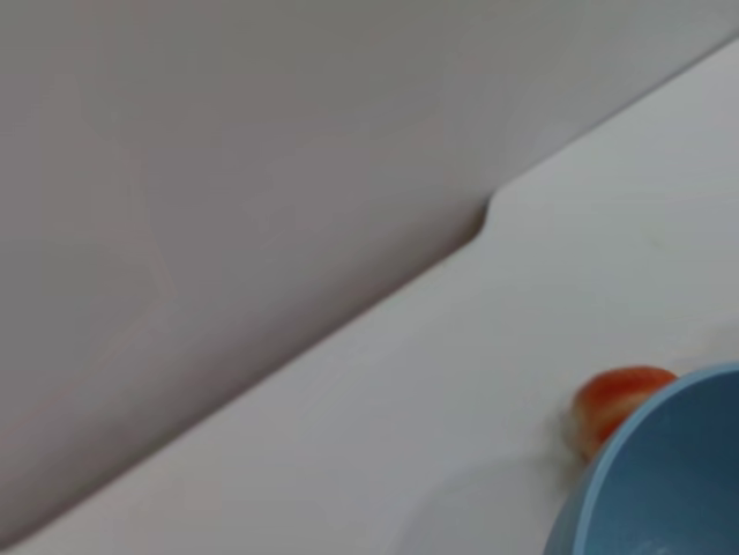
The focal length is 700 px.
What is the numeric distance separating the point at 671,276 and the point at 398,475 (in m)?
0.219

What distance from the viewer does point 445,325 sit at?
401 mm

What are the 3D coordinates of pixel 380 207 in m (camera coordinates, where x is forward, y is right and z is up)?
(0.405, 0.011, 0.042)

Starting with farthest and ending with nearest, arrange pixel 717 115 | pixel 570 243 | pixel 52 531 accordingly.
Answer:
1. pixel 717 115
2. pixel 570 243
3. pixel 52 531

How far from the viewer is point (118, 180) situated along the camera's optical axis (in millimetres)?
274

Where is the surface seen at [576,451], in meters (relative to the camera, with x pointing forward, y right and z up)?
(0.345, 0.104, -0.083)

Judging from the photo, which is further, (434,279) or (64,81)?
(434,279)

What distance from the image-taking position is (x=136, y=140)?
0.269 metres

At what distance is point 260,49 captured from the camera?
28.4 centimetres

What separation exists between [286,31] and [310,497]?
0.671 feet

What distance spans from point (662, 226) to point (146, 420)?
0.341 m

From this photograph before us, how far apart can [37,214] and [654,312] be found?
327 millimetres

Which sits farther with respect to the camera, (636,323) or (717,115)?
(717,115)

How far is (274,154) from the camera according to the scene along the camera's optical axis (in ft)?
1.060

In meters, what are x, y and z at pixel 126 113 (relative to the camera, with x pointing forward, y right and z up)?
(0.259, -0.086, 0.061)

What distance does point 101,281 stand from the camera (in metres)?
0.297

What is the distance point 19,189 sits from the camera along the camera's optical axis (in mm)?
248

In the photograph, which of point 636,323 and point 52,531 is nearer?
point 52,531

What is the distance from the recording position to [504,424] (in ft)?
1.162

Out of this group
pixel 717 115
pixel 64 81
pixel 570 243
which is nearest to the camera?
pixel 64 81

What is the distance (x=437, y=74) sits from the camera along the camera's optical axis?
0.373 m

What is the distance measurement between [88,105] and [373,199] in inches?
7.12

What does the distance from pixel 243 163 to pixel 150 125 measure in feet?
0.170
